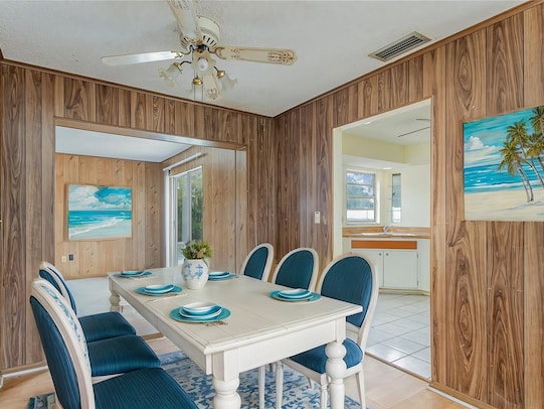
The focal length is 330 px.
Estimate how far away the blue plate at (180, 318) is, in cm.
139.7
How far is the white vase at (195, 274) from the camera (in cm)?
196.7
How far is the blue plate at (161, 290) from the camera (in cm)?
185.4
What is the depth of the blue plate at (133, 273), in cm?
236.7
